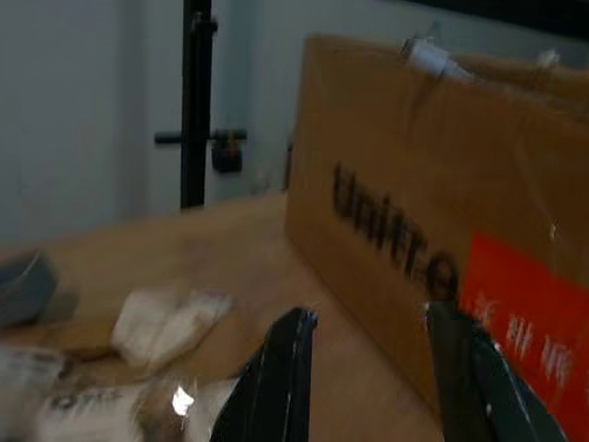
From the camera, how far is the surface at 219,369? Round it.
27 centimeters

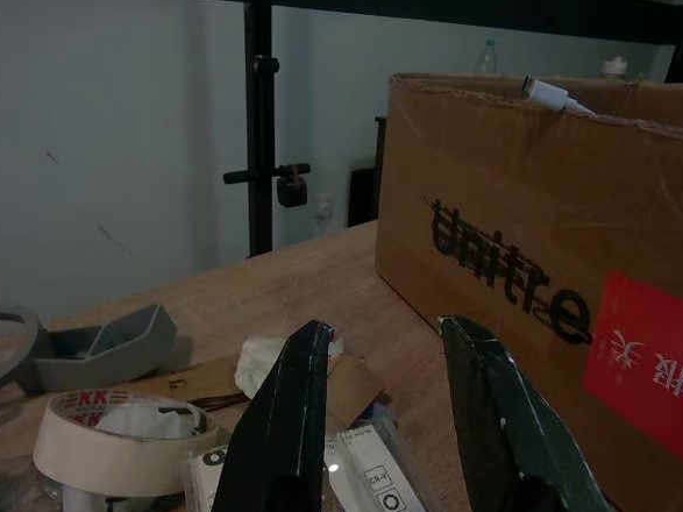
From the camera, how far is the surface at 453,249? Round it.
33 centimeters

